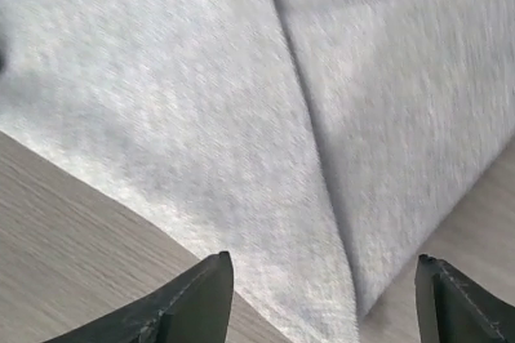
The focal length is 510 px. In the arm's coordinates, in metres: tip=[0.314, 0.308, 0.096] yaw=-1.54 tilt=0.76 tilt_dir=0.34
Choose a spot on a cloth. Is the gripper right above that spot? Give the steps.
Cloth: pixel (287, 79)
Going straight down, the gripper lands at: (377, 224)
Offset right in the picture ≈ -0.041 m
Offset up in the picture ≈ 0.064 m
Picture right, in the arm's axes = (cos(yaw), sin(yaw)) = (cos(-1.54), sin(-1.54)) = (0.031, -1.000)
Picture up, in the arm's axes = (-sin(yaw), cos(yaw)) = (1.000, 0.031)
Move = offset right × picture right + offset up × picture up = -0.041 × (0.031, -1.000) + 0.064 × (1.000, 0.031) = (0.063, 0.043) m
Target = tip + move = (0.314, 0.308) + (0.063, 0.043) = (0.377, 0.351) m
Length of the move = √(0.063² + 0.043²) = 0.076 m
Lined up (within 0.02 m)? 0.076 ≥ 0.02, so no
